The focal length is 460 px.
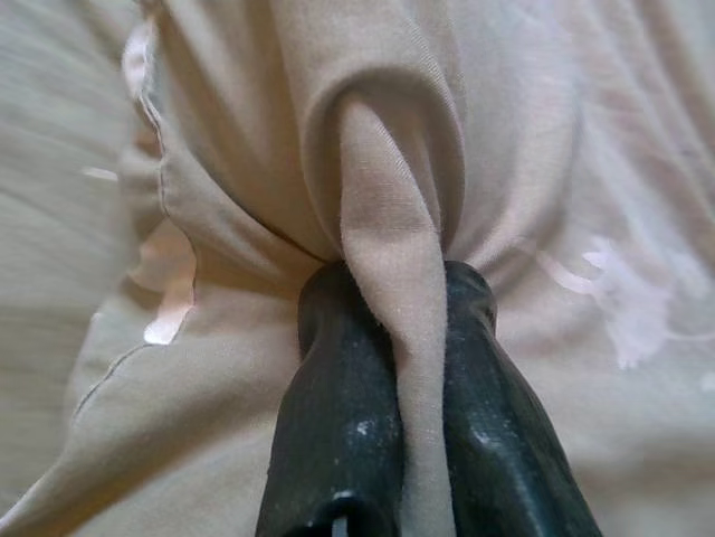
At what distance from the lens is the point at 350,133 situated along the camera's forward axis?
6.2 cm

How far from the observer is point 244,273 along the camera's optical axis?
0.104 meters

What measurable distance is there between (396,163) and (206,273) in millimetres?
63

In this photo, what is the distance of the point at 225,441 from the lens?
9.4 centimetres

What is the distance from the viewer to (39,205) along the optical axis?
11.9cm

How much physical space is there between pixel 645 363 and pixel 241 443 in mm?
106

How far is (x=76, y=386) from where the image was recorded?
101 millimetres

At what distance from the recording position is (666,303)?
13.3 centimetres

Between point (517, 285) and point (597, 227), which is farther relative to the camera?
point (597, 227)

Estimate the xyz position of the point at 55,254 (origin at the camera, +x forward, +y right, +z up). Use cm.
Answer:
(11.6, -7.9, 0.3)

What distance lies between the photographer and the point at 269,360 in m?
0.095

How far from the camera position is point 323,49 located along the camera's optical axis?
0.205 feet

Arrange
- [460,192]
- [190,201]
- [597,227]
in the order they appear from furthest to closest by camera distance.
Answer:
[597,227]
[190,201]
[460,192]

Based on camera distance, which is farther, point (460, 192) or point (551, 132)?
point (551, 132)

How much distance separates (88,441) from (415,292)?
0.076 meters

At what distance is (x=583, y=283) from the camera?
121 mm

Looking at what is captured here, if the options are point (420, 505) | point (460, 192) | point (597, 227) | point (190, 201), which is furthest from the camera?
point (597, 227)

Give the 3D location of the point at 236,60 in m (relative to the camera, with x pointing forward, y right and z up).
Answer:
(0.089, -0.024, 0.041)

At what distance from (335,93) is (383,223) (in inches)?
0.76

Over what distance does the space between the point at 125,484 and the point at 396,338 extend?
0.070m

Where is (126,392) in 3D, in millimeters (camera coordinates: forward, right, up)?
(96, -50, -27)

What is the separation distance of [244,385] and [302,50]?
2.59 inches
